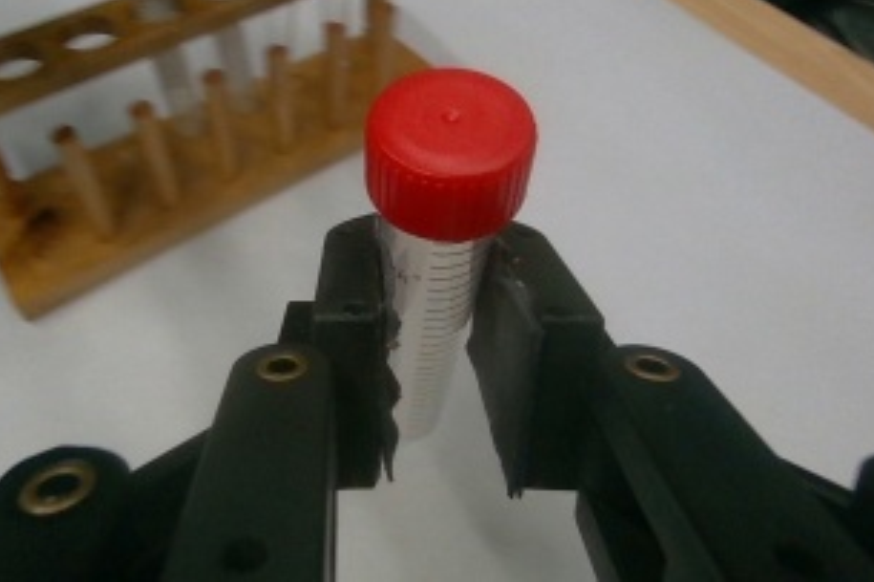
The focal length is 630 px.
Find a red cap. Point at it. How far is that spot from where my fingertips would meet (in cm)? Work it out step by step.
Where the fingertips would meet: at (417, 273), depth ≈ 11.2 cm
Red cap: at (451, 133), depth ≈ 6.7 cm
Forward = object depth − fingertip depth = 6.7 − 11.2 = -4.5 cm
Right of the fingertips ≈ 0.0 cm
Down from the fingertips ≈ -1.8 cm
Total distance = √(forward² + right² + down²) = √((-4.5)² + 0.0² + (-1.8)²) = 4.8 cm
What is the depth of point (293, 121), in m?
0.296
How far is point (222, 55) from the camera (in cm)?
28.7
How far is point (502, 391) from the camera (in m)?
0.086
